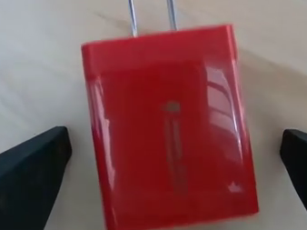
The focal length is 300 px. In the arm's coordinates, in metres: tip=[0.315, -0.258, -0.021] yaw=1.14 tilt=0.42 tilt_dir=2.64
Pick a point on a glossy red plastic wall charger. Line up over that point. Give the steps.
Glossy red plastic wall charger: pixel (167, 128)
Spot straight below the gripper: (173, 140)
Gap right in the picture ~ -0.006 m
Gap up in the picture ~ 0.007 m
Picture right, in the arm's axes = (cos(yaw), sin(yaw)) = (cos(1.14), sin(1.14)) = (0.418, 0.909)
Picture up, in the arm's axes = (-sin(yaw), cos(yaw)) = (-0.909, 0.418)
Move = gap right * picture right + gap up * picture up = -0.006 * (0.418, 0.909) + 0.007 * (-0.909, 0.418) = (-0.009, -0.003) m
Target = tip + move = (0.315, -0.258) + (-0.009, -0.003) = (0.306, -0.261) m
Distance to move = sqrt((-0.009)**2 + (-0.003)**2) = 0.009 m
Lined up before moving (within 0.02 m)? 0.009 < 0.02, so yes
